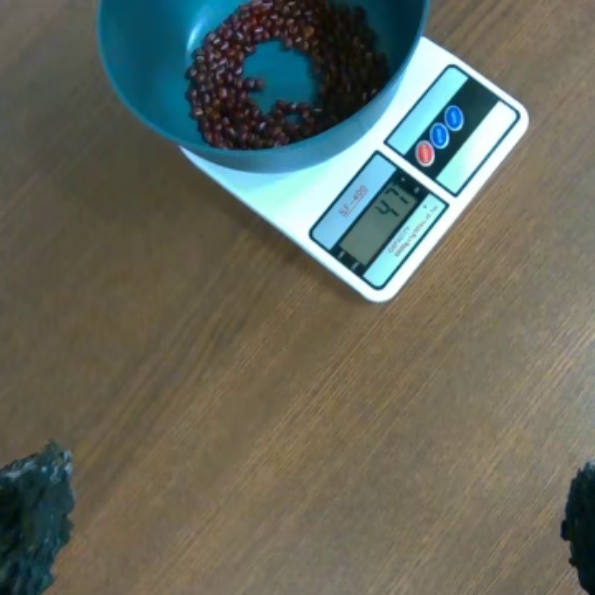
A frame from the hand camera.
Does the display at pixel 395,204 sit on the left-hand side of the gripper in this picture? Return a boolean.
False
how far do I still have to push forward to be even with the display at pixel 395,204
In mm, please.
243
